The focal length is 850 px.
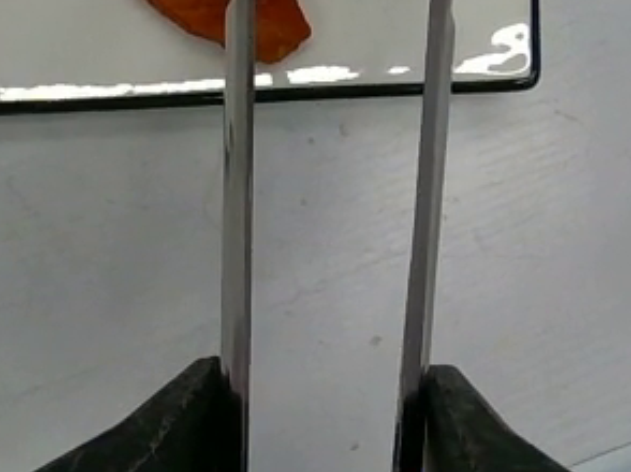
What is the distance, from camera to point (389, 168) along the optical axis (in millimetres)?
250

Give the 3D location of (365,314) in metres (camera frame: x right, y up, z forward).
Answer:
(0.016, -0.025, 0.261)

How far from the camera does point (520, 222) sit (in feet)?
0.844

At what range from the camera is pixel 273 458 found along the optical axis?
0.272m

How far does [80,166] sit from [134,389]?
70 mm

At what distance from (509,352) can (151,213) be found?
12.0 cm

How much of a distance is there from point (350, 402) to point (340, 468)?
0.024 metres

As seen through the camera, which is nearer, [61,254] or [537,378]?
[61,254]

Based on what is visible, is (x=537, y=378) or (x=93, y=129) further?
(x=537, y=378)

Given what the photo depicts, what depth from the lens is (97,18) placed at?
0.222 metres

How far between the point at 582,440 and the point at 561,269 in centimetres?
6.3

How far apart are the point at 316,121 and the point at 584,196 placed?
86mm

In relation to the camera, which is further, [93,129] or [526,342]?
[526,342]

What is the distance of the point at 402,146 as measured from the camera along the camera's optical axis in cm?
24.9

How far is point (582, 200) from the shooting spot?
257 mm

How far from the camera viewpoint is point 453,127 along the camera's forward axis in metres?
0.248

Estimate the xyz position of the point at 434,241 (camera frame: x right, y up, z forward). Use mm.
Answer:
(36, -2, 255)

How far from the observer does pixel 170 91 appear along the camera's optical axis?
226 mm

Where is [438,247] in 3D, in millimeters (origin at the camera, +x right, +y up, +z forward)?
(38, -4, 257)

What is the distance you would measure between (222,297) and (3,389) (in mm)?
73

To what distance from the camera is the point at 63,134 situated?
24.1cm
